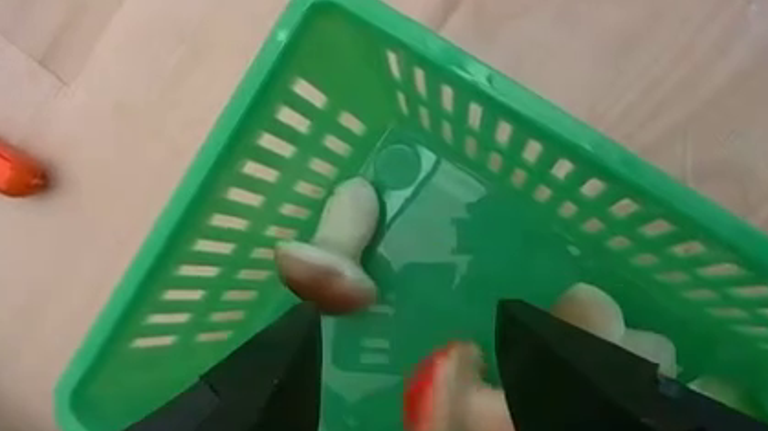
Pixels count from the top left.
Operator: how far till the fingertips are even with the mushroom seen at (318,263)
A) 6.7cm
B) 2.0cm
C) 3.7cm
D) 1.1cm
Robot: C
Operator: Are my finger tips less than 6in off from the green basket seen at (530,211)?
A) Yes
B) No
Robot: A
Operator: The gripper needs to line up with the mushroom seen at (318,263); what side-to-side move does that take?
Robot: 1.8cm left.
